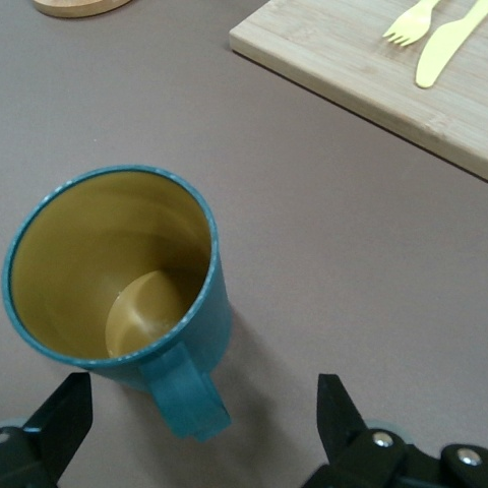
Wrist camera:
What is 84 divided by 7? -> 84 divided by 7 is 12.
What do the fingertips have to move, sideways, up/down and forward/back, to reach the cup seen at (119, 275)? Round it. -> 5 cm left, 4 cm up and 7 cm forward.
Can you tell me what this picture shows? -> A blue mug with a yellowish inside stands on a grey surface in front of black gripper fingers, with a pale yellow fork and knife on a wooden board in the upper right.
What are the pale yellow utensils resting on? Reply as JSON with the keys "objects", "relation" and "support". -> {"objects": ["fork", "knife"], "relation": "on", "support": "wooden board"}
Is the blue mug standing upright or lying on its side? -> The blue mug is standing upright.
